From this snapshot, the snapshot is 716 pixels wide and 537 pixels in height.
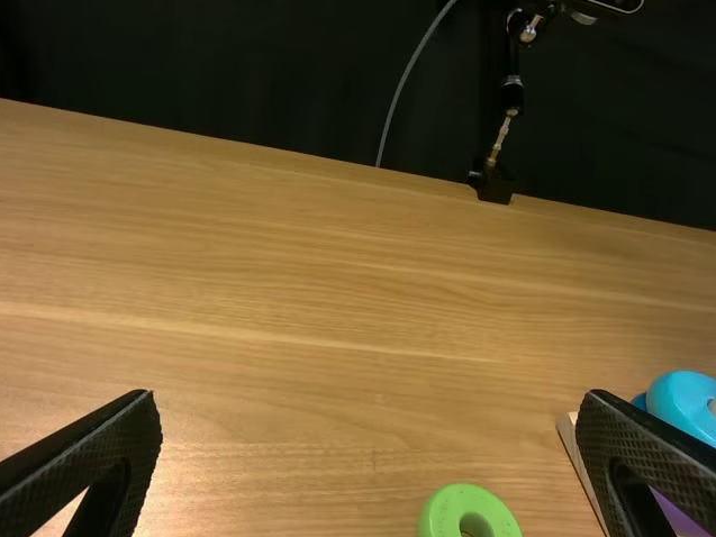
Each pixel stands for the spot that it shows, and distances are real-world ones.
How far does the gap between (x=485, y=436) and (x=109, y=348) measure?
242mm

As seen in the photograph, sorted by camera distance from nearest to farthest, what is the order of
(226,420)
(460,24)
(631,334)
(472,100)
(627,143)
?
1. (226,420)
2. (631,334)
3. (460,24)
4. (472,100)
5. (627,143)

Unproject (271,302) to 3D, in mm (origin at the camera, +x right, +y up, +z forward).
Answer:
(-67, -26, 340)

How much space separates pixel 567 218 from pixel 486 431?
17.01 inches

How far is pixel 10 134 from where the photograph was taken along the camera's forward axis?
46.2cm

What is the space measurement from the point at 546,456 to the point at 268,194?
0.357 m

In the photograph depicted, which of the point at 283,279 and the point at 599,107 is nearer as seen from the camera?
the point at 283,279

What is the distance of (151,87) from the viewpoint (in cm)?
61.8

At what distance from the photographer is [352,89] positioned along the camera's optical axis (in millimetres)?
634

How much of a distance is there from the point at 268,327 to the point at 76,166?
0.940ft

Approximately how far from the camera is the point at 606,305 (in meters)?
0.447

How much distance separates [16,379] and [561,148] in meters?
0.745

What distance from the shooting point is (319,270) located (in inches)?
15.28

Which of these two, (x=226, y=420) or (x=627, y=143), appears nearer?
(x=226, y=420)

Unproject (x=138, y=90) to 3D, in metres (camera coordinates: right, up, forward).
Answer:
(-0.311, 0.253, 0.620)

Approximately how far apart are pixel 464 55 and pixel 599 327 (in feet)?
1.375

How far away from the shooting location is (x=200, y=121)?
649mm

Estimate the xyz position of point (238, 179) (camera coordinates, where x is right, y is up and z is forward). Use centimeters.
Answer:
(-13.3, 10.0, 49.3)

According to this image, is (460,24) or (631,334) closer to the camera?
(631,334)

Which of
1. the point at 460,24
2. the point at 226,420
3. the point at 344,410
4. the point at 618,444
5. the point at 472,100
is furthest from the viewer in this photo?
the point at 472,100

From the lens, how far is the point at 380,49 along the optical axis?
606mm

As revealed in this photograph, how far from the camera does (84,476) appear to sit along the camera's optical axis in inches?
2.44

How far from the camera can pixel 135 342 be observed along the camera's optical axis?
0.280m
